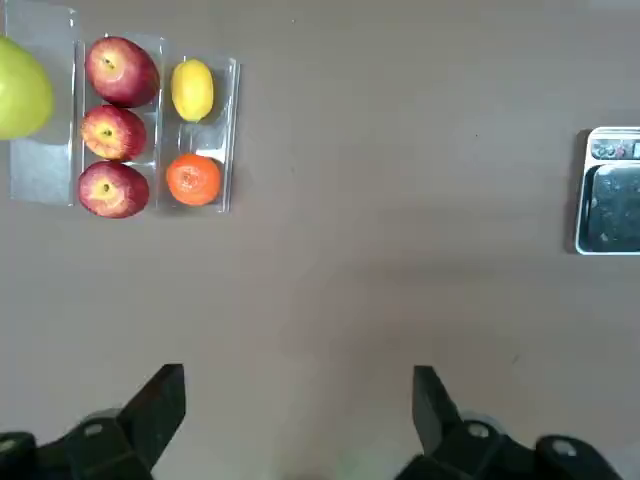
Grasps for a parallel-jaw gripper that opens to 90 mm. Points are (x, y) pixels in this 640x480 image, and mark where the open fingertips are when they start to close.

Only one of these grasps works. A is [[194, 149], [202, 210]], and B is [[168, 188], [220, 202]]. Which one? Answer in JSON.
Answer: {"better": "A", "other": "blocked"}

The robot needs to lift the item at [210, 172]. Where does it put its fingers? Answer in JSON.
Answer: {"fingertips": [[194, 149], [198, 210]]}

